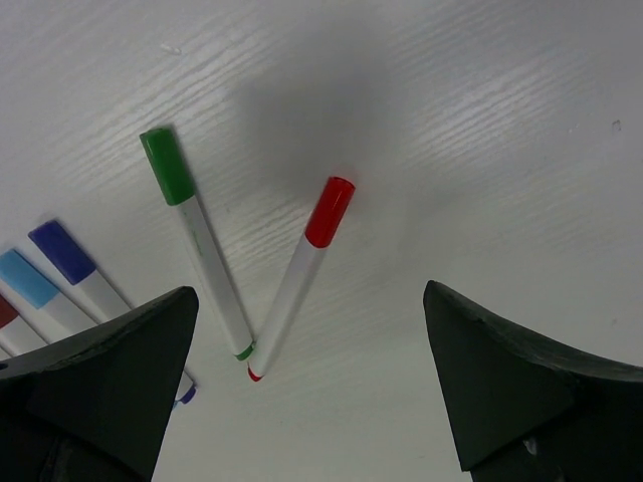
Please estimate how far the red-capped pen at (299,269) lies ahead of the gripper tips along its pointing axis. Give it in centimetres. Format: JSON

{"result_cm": 3.3}

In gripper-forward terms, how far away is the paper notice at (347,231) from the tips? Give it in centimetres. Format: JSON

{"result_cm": null}

